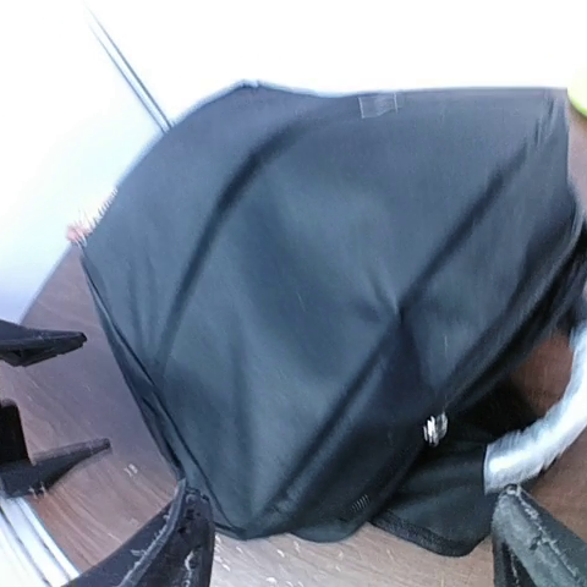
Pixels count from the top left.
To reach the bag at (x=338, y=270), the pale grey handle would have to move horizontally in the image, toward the left.
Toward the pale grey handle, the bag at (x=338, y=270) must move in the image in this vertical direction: down.
